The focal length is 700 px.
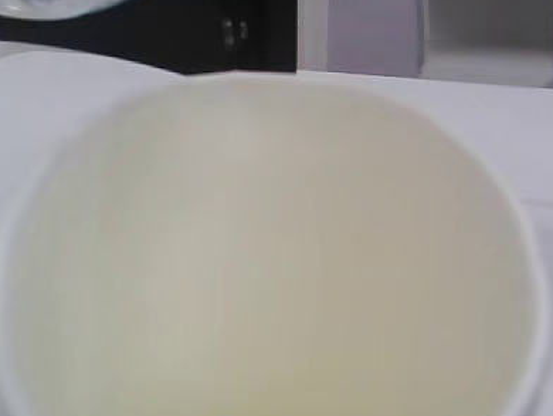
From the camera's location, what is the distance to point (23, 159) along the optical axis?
17.10 inches

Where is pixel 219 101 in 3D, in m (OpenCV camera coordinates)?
(-0.008, -0.015, 0.101)

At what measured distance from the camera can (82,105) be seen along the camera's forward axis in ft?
1.67

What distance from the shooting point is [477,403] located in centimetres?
9.0

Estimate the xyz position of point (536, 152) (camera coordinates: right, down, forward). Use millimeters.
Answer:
(158, -33, 436)

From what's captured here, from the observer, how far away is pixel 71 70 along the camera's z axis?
57.8cm

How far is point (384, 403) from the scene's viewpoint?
121mm

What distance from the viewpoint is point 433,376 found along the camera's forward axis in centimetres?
10.3

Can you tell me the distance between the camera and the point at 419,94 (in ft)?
1.71

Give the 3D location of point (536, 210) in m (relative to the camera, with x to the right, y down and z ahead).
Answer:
(0.137, 0.002, 0.376)

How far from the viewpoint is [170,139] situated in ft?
0.33

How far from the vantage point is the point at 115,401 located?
0.357 feet
